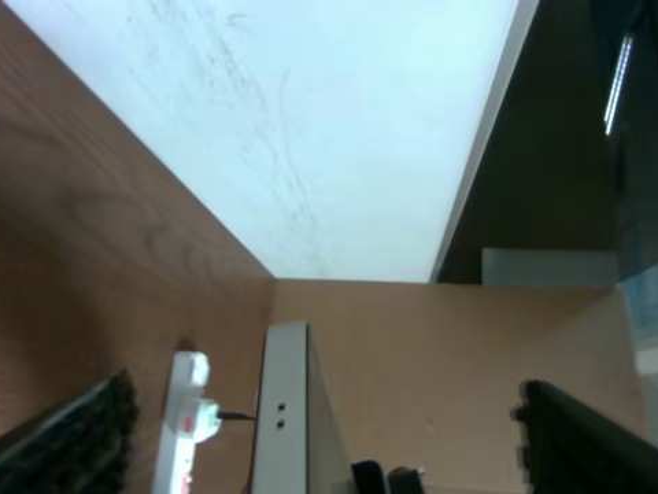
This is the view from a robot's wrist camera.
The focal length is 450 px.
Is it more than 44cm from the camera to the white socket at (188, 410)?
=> yep
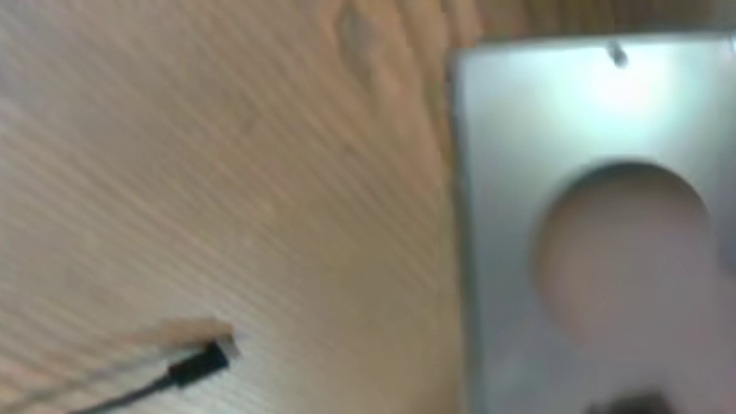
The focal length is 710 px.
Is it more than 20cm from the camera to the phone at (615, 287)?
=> nope
